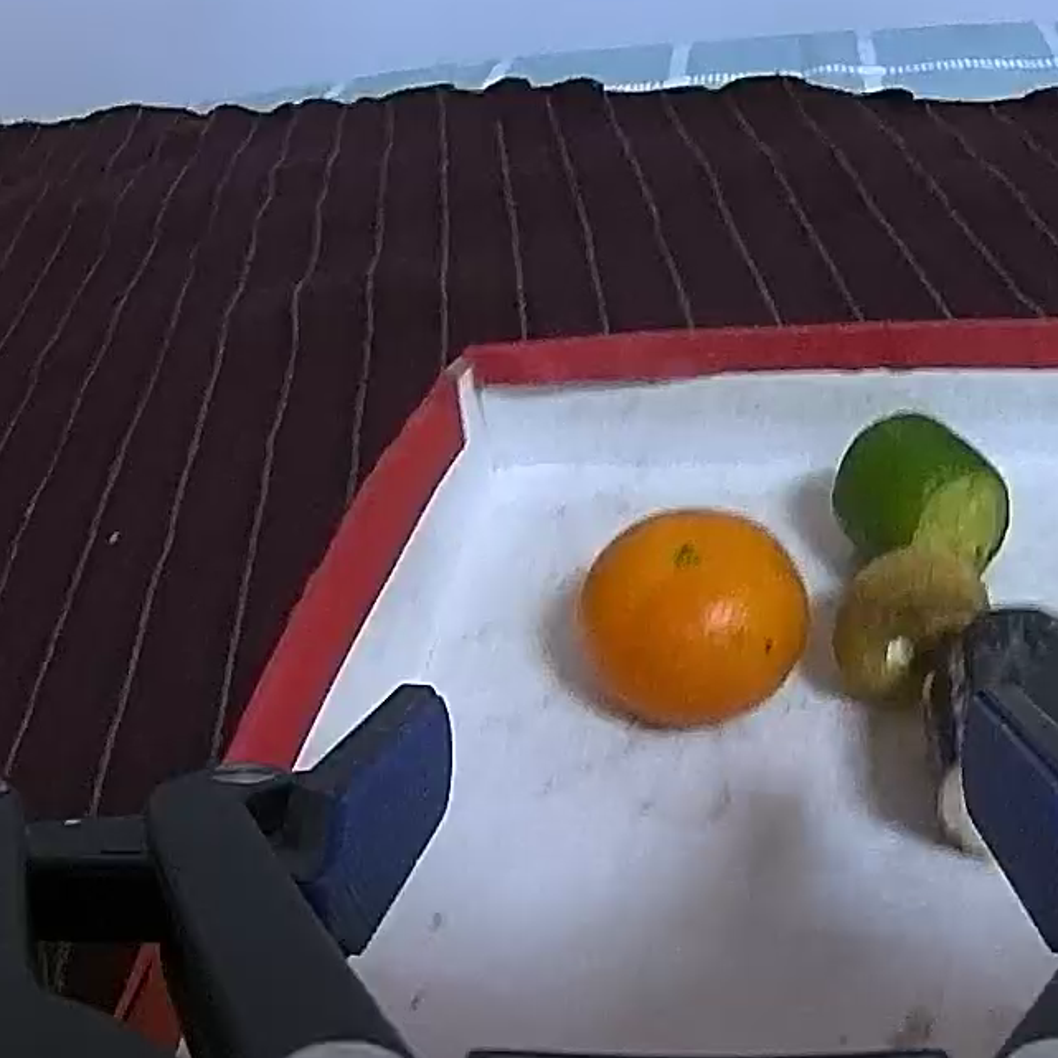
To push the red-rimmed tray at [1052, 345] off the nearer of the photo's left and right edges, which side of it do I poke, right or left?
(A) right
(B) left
B
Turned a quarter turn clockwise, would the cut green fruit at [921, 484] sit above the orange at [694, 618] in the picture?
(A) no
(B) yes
A
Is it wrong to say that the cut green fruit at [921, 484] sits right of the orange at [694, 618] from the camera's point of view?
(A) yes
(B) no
B
